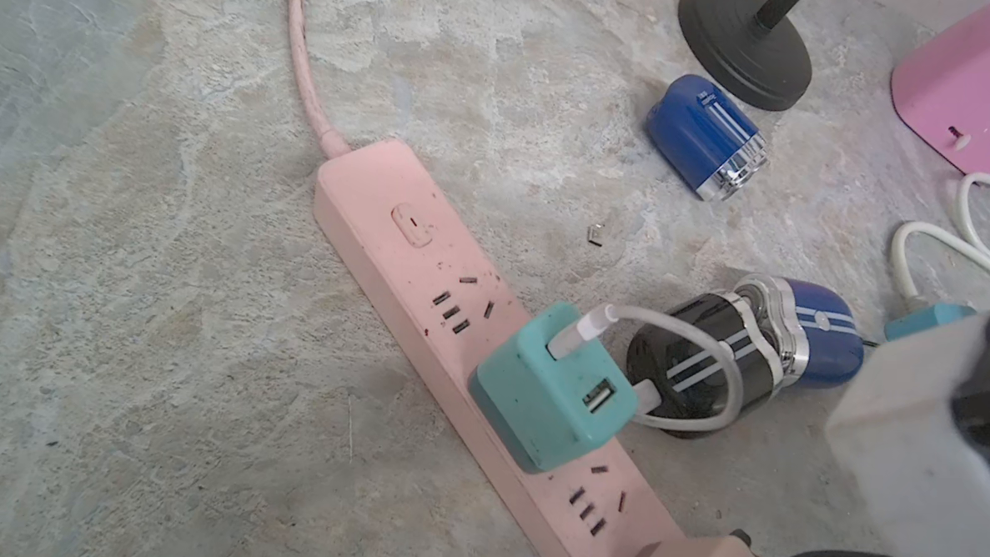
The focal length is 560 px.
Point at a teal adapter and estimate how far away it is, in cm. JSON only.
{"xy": [556, 404], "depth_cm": 18.8}
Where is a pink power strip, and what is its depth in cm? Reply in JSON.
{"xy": [590, 513], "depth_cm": 21.3}
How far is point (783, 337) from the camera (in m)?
0.264
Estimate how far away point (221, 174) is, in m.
0.231
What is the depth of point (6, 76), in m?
0.214
